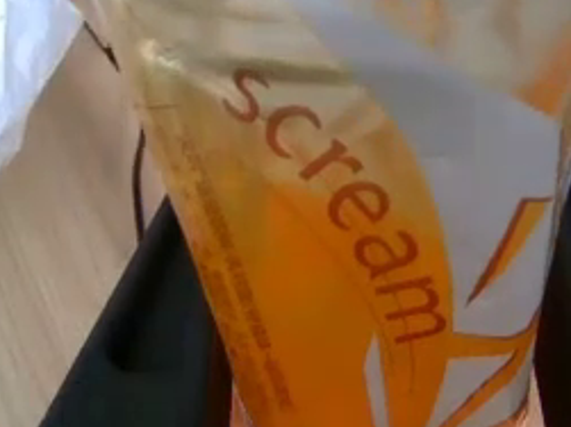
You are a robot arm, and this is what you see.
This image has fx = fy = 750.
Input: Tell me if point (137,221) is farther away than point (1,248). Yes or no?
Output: Yes.
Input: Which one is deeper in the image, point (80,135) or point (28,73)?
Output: Between point (28,73) and point (80,135), the greater distance from the camera belongs to point (80,135).
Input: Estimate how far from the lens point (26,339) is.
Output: From the lens, point (26,339) is about 301mm away.
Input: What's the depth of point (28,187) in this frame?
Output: The distance between the lens and point (28,187) is 368mm.
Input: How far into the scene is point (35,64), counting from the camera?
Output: Relative to the camera, point (35,64) sits at a depth of 338mm.
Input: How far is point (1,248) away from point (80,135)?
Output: Point (80,135) lies at a distance from point (1,248) of about 131mm.
